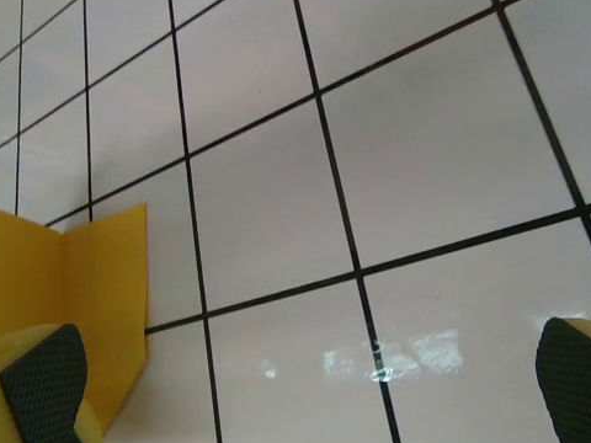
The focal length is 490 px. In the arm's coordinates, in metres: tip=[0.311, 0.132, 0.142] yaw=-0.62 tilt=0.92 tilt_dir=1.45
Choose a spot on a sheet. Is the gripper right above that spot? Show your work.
Sheet: at (92, 275)
Going straight down, the gripper lands at: (483, 331)
Gap right in the image ≈ -0.259 m
Gap up in the image ≈ 0.039 m
Image right, in the arm's axes = (cos(yaw), sin(yaw)) = (cos(-0.62), sin(-0.62)) = (0.814, -0.581)
Image up, in the arm's axes = (-sin(yaw), cos(yaw)) = (0.581, 0.814)
Move = gap right * image right + gap up * image up = -0.259 * (0.814, -0.581) + 0.039 * (0.581, 0.814) = (-0.188, 0.182) m
Target = tip + move = (0.311, 0.132) + (-0.188, 0.182) = (0.123, 0.314) m
Distance to move = sqrt((-0.188)^2 + 0.182^2) = 0.262 m
Lined up (within 0.02 m)? 0.262 >= 0.02, so no
